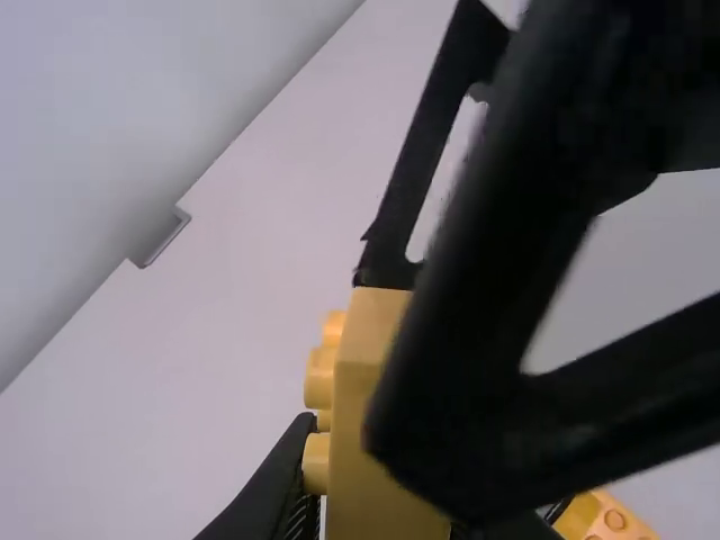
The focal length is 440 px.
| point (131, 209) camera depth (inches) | 16 |
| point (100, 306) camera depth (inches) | 15 |
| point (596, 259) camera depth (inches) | 11 |
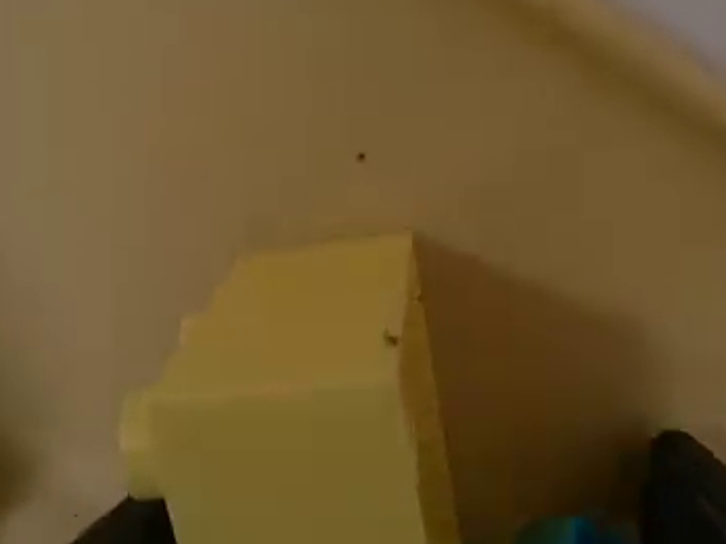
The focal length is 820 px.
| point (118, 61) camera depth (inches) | 4 |
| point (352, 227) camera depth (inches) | 4 |
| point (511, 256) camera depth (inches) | 4 |
